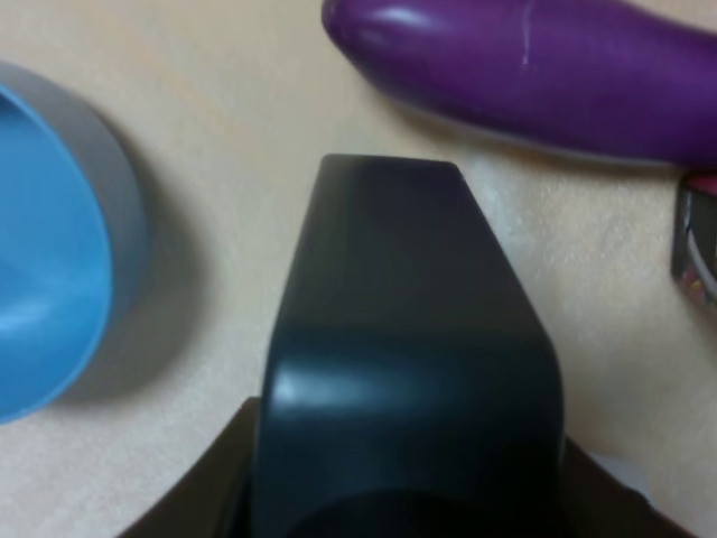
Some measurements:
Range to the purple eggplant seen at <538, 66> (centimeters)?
Around 18.1 cm
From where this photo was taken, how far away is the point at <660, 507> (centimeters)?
Around 27.7 cm
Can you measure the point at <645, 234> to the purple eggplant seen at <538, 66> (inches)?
Around 3.7 in
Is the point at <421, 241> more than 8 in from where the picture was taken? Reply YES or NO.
NO
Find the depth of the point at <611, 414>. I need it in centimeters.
Around 26.5 cm
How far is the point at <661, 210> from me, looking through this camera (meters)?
Around 0.242 m
